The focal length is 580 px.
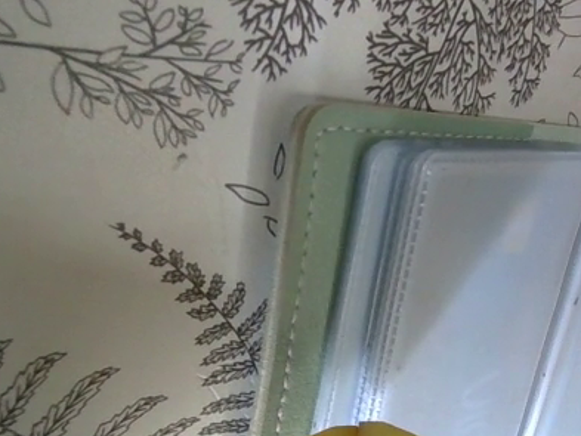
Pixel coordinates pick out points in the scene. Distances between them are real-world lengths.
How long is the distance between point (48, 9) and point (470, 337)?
0.290 feet

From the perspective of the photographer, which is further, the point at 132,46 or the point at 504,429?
the point at 504,429

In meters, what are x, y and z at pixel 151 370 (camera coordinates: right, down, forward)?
(-0.020, 0.023, 0.087)

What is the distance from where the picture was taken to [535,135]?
11.7cm

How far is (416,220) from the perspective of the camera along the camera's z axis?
0.297 feet

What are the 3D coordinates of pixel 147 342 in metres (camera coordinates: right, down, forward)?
(-0.021, 0.018, 0.085)

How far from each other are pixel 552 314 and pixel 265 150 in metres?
0.082

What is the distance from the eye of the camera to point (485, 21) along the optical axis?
10.1 cm

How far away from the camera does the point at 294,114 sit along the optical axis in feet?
0.284

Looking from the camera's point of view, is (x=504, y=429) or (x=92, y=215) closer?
(x=92, y=215)

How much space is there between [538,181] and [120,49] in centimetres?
7.6

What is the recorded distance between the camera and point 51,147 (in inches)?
2.78

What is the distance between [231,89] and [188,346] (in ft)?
0.128

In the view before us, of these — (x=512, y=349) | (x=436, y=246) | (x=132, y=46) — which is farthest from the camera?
(x=512, y=349)

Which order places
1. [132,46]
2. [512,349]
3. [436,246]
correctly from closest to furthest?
[132,46] < [436,246] < [512,349]

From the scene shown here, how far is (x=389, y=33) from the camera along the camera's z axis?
0.091m

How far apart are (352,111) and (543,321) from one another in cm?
7.3

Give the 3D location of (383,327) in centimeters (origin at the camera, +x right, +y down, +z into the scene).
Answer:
(1.6, 1.8, 9.5)

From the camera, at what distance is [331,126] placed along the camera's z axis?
0.084 meters

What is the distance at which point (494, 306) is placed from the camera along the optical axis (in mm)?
111

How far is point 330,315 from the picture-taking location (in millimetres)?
92

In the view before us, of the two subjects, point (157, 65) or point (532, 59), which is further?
point (532, 59)
